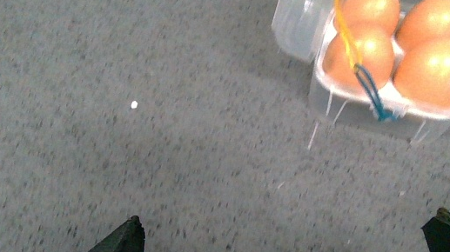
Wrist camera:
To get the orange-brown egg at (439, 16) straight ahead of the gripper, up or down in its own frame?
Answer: up
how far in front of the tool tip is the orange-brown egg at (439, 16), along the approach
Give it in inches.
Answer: 6.1
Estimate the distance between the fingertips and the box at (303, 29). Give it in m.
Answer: 0.134
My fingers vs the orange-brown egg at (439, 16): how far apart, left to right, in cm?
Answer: 11.0 to the right
